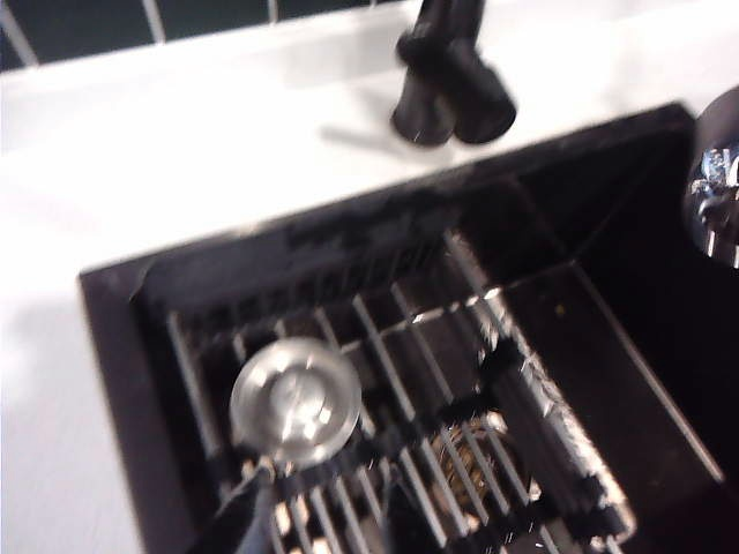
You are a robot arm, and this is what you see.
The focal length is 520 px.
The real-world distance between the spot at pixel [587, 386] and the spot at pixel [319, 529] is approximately 33.1 centimeters.
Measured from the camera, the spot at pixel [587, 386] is 54.2 centimeters away.
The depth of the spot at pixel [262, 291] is 33.9 centimeters.
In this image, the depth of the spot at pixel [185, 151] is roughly 37.5 centimeters.
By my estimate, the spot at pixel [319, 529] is 33.1 centimeters from the camera.
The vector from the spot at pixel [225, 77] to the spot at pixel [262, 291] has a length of 15.9 centimeters.
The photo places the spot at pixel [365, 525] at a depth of 33.6 centimeters.
